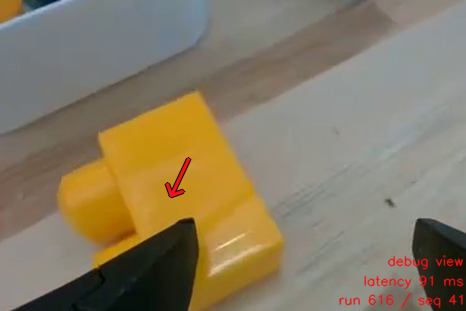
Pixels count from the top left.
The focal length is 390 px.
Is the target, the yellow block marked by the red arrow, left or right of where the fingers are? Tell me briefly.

left

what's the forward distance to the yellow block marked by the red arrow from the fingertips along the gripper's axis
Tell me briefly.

1.6 cm ahead.

